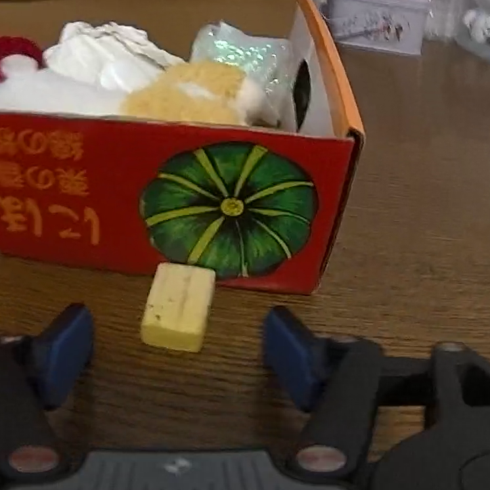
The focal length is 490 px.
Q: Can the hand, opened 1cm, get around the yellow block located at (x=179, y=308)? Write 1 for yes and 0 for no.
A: 0
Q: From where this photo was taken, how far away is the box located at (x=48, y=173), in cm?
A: 16.6cm
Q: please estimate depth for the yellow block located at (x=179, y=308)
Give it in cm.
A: 16.6cm
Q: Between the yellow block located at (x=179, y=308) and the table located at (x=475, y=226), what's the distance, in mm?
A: 171mm
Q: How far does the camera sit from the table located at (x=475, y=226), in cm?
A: 22.7cm
